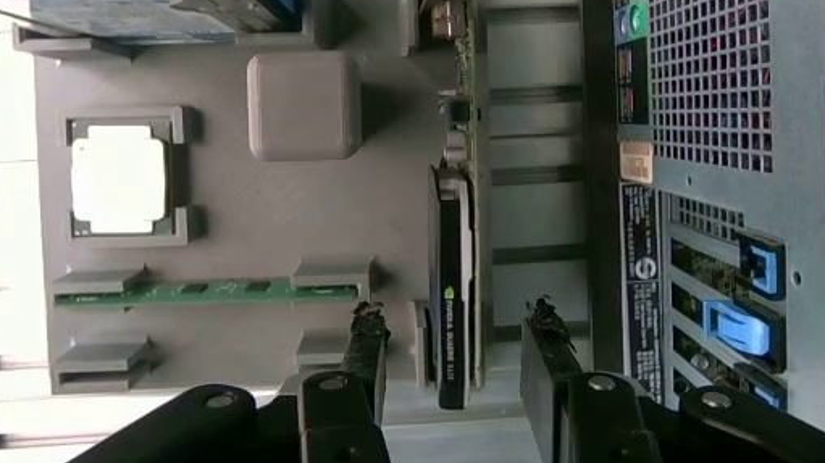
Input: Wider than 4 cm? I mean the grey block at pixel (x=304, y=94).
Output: Nope
